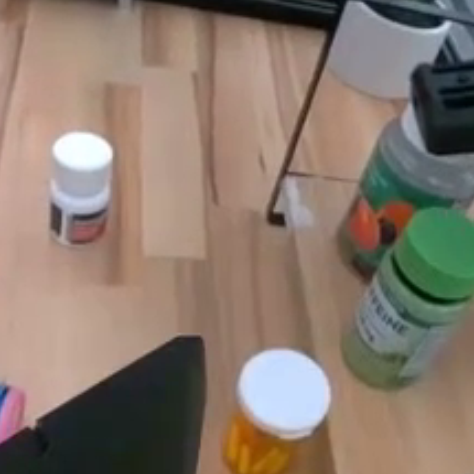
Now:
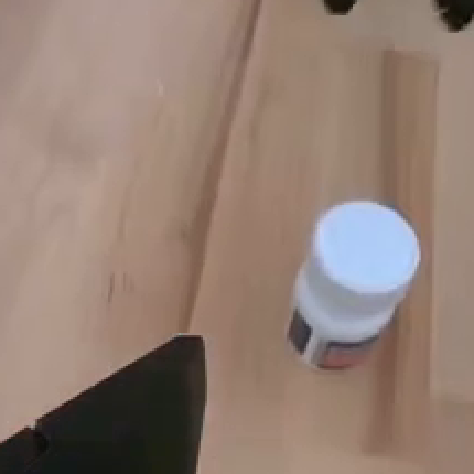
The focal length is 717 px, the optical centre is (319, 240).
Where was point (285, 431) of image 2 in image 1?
[54, 277]
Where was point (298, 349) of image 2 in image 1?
[57, 232]
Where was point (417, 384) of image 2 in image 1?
[135, 251]
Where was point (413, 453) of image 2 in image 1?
[134, 282]
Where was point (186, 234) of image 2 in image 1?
out of view
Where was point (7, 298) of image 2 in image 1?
out of view
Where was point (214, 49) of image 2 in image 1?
out of view
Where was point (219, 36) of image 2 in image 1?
out of view
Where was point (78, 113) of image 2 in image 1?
out of view
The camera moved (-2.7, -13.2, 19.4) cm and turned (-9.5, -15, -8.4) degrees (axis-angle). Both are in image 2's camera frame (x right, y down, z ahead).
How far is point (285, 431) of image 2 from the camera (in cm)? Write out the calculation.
In image 1: (54, 277)
Lens distortion: small
Corrected for the turn = (54, 277) rotated by (9.5, 15, 8.4) degrees = (257, 135)
Disparity in y = 135 - 431 = -296 px
Pixels from centre = 135 - 240 = -105 px
Depth = (focal length × move down - pixels from centre × move ahead) / disparity = (717 × (-13.2) - (-105) × 19.4) / (-296) = (-9464.4 - (-2037)) / (-296) = -7427.4 / (-296) = 25.1 cm
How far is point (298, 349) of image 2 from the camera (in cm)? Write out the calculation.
In image 1: (57, 232)
Lens distortion: small
Corrected for the turn = (57, 232) rotated by (9.5, 15, 8.4) degrees = (265, 92)
Disparity in y = 92 - 349 = -257 px
Pixels from centre = 92 - 240 = -148 px
Depth = (focal length × move down - pixels from centre × move ahead) / disparity = (717 × (-13.2) - (-148) × 19.4) / (-257) = (-9464.4 - (-2871.2)) / (-257) = -6593.2 / (-257) = 25.7 cm
